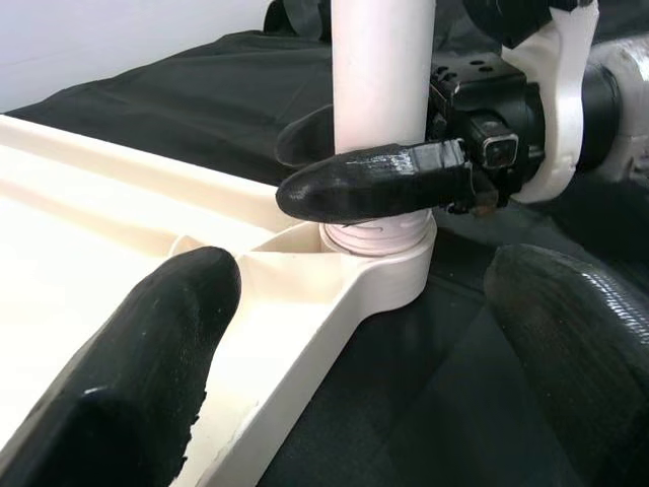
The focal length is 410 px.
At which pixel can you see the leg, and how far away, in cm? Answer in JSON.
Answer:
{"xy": [380, 71], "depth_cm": 14.9}

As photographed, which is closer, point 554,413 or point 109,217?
point 554,413

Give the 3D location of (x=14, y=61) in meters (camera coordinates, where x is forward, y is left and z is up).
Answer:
(0.413, 0.315, 0.181)

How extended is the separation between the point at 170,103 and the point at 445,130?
334mm

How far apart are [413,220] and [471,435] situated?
8.9 centimetres

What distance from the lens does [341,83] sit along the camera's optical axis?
6.28 inches

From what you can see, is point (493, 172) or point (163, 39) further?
point (163, 39)

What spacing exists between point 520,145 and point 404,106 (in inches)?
1.90

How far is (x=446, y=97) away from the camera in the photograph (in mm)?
162

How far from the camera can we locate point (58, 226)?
0.249 m

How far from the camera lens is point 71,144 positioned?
28.4 centimetres

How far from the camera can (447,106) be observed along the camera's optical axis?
0.534 ft

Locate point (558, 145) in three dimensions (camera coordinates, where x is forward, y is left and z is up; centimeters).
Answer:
(15.8, -8.7, 3.7)

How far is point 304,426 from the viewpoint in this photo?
16.7 cm

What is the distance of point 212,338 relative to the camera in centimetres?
8.5

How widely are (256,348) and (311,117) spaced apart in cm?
11.1

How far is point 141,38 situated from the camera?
0.507 metres

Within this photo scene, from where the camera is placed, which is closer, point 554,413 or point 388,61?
point 554,413
